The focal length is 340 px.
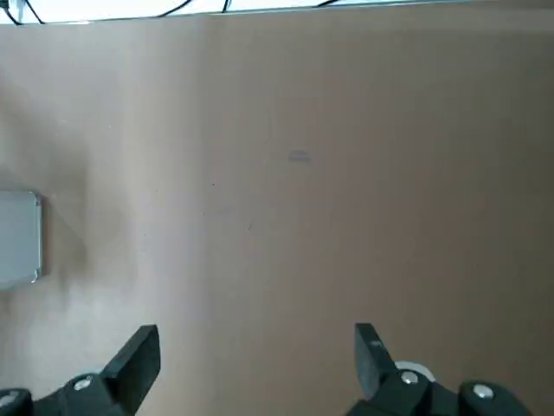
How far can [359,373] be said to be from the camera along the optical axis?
0.13 m

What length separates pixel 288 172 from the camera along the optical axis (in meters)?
0.60

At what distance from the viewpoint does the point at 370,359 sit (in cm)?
11.2

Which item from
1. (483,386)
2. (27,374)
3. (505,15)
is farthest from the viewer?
(27,374)

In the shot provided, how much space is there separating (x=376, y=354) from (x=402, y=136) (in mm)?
545

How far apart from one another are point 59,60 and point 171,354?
1.880ft

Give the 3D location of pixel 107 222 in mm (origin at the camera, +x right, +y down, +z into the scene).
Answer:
(-310, 23, 608)

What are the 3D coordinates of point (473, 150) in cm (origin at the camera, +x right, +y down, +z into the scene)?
(34.5, -10.4, 58.7)

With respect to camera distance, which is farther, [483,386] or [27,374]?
[27,374]

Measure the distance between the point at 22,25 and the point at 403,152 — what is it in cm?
72.0

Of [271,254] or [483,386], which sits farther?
[271,254]

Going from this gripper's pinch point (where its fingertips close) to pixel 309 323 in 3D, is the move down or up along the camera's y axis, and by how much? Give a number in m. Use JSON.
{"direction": "down", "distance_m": 0.151}

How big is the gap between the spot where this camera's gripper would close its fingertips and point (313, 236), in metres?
0.45

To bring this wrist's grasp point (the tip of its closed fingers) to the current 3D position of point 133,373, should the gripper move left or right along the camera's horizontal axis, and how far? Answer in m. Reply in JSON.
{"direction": "left", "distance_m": 0.041}

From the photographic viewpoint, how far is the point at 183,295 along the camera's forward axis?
0.61 m

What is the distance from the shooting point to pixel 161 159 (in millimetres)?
602

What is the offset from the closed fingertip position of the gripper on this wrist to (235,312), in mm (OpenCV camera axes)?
(-68, 132, 450)

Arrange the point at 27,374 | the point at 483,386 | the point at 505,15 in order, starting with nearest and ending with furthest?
1. the point at 483,386
2. the point at 505,15
3. the point at 27,374

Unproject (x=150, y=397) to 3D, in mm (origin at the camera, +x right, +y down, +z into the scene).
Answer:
(-236, 347, 614)

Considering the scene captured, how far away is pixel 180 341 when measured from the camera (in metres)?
0.61

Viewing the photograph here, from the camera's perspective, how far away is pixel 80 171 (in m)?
0.61

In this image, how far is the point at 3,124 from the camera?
60.8cm

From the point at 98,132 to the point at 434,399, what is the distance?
2.165 ft

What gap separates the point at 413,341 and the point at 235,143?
47.7cm

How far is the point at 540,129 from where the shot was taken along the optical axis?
1.913ft

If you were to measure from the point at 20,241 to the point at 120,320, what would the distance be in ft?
0.70
